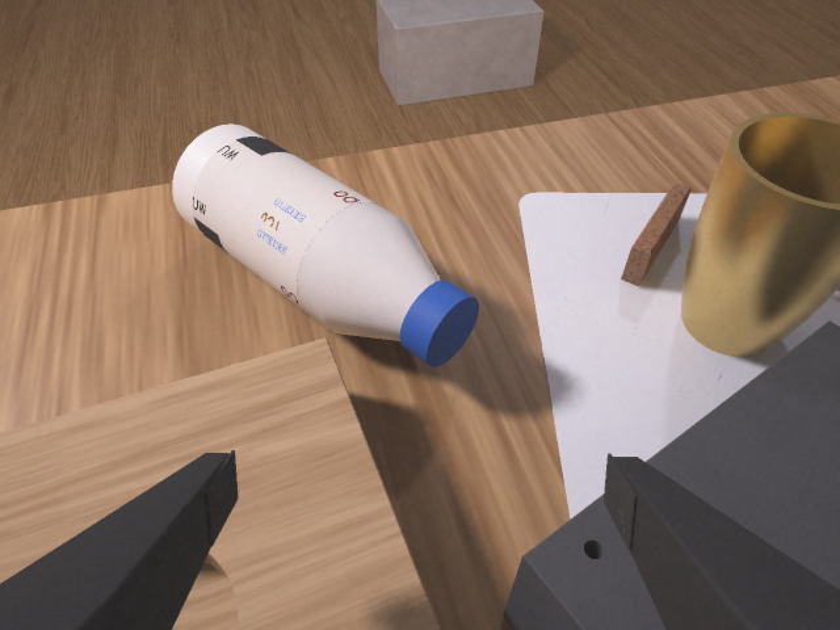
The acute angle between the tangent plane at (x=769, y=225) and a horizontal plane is 89 degrees.
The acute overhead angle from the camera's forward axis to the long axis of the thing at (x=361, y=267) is 48 degrees.
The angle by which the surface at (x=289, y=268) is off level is 68 degrees.
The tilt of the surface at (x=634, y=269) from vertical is 0 degrees.
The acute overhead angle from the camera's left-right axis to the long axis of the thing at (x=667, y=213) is 56 degrees.
